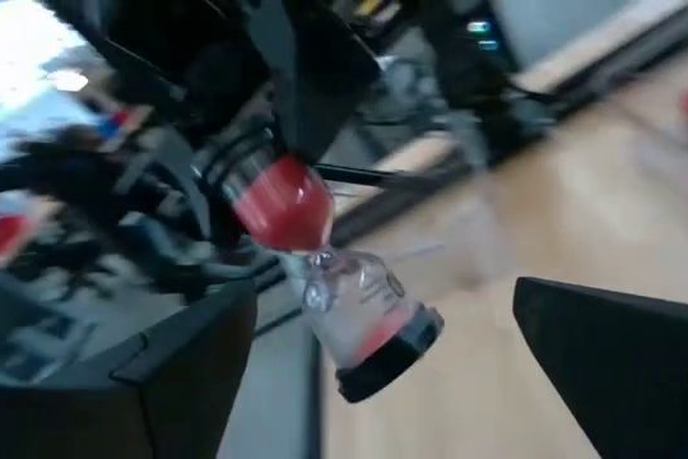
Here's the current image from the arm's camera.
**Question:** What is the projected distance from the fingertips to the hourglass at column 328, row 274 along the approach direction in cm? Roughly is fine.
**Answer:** 4

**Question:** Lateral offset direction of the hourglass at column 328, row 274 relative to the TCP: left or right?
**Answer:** left

